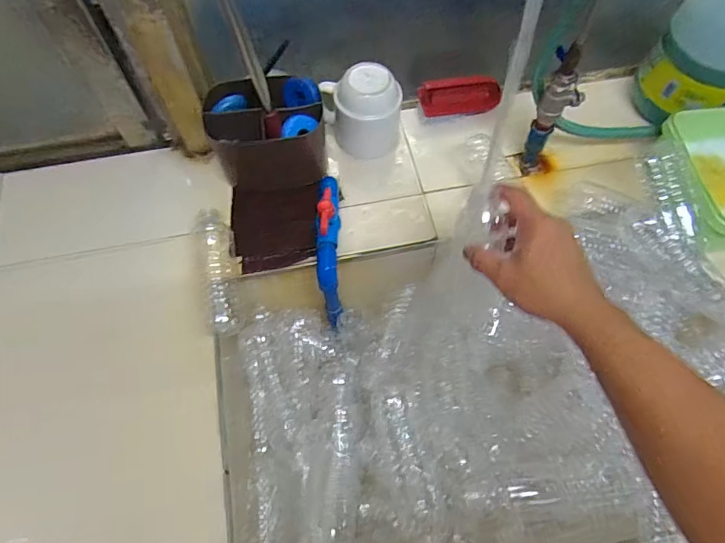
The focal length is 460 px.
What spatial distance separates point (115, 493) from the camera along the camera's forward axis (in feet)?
2.41

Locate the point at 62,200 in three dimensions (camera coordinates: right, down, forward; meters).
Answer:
(-0.439, -0.104, 0.678)

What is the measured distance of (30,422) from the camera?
646mm

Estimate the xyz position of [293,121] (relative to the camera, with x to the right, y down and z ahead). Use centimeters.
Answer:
(-9.0, -19.6, 60.6)

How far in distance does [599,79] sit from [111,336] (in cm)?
94.0

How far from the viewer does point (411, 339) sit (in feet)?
2.20

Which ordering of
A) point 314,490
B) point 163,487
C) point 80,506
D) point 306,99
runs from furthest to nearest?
1. point 163,487
2. point 80,506
3. point 306,99
4. point 314,490

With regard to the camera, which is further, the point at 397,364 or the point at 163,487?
the point at 163,487

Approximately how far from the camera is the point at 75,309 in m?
0.74

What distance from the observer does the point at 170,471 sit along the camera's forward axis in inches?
32.14

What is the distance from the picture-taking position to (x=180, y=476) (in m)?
0.83

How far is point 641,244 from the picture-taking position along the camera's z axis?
23.26 inches

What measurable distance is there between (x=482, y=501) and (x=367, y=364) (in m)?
0.23

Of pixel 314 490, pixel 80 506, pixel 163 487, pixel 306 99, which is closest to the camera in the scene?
pixel 314 490

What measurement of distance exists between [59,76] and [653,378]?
29.53 inches

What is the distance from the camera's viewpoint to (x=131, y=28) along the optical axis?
527mm

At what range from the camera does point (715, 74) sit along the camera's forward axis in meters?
0.65

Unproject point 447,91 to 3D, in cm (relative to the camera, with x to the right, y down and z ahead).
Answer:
(13.2, -28.2, 72.6)

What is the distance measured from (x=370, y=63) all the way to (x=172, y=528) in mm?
814

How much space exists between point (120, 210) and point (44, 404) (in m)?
0.30

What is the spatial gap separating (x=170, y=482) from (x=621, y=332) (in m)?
0.77

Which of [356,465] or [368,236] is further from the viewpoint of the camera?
[368,236]
